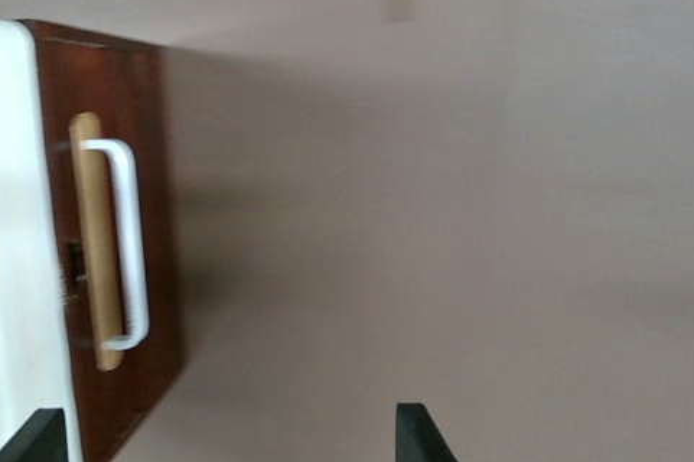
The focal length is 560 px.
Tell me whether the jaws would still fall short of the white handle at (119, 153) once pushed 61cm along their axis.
no
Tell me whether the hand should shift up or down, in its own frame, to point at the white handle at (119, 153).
up
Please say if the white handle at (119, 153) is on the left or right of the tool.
left
